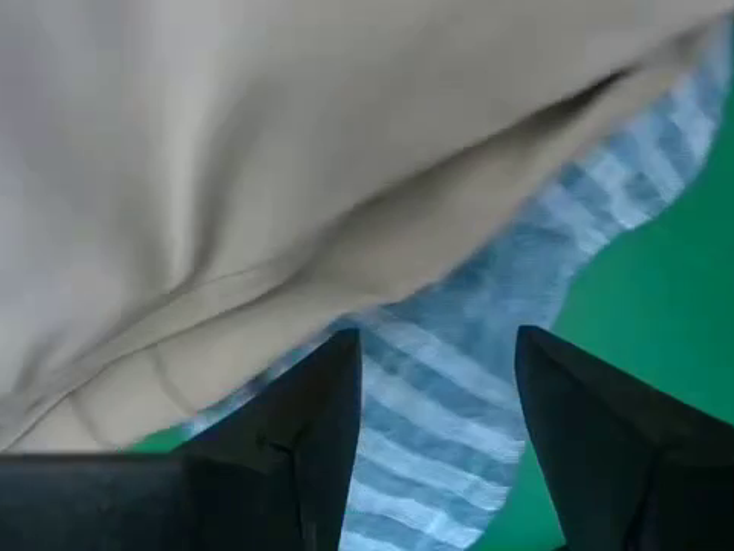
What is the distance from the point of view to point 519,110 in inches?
5.34

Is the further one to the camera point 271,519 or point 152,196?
point 152,196

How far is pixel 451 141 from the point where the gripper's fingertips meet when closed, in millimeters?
62

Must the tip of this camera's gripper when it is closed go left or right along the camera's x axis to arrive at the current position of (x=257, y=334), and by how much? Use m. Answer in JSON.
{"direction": "left", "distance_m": 0.046}

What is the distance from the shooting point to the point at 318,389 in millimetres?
77

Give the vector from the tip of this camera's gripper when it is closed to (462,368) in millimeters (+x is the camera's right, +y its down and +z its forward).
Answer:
(16, 12, 54)

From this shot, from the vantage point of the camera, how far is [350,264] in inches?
5.49

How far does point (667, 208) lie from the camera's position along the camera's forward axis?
200 mm

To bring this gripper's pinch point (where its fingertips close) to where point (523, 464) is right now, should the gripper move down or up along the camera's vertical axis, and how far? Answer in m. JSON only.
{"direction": "down", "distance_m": 0.071}

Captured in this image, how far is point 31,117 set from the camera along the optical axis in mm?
123

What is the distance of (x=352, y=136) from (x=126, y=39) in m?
0.059

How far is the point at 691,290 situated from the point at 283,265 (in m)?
0.186

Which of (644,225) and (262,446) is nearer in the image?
(262,446)

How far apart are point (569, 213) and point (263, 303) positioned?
10.5 cm

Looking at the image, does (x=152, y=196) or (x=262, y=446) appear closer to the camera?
(x=262, y=446)

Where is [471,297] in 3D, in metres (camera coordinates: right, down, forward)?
(0.034, 0.007, 0.160)

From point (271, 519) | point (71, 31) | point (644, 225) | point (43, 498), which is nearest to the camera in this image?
point (43, 498)

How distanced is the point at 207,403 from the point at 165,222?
0.172ft

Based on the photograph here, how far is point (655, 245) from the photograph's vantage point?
205 mm

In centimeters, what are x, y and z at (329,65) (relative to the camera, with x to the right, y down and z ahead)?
(-0.9, -5.2, 12.4)

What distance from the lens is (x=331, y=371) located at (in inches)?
3.27

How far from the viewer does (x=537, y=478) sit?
23.4 centimetres

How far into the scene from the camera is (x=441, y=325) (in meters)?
0.158

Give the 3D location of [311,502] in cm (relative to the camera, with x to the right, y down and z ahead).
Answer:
(-0.8, 3.3, 7.2)

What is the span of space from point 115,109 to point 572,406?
0.122 meters

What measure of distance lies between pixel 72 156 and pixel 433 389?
121mm

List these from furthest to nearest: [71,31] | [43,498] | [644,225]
[644,225], [71,31], [43,498]
